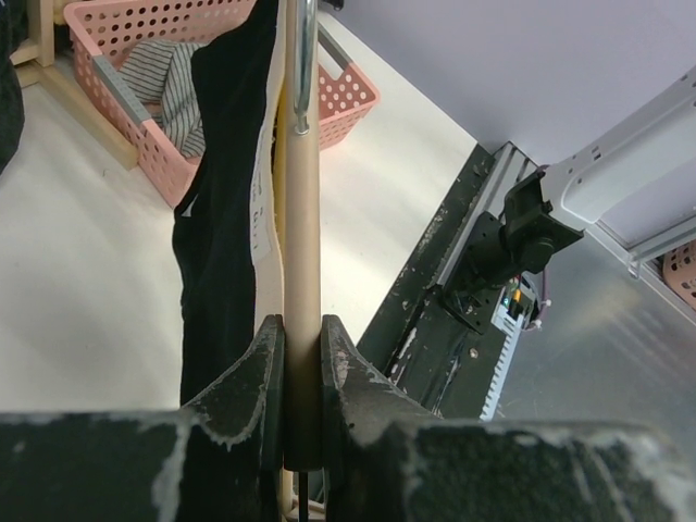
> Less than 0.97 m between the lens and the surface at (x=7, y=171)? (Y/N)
Y
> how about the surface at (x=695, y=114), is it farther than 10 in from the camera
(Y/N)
Y
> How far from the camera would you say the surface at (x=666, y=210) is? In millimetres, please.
794 mm
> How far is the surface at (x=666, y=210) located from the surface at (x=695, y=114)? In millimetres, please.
452 mm
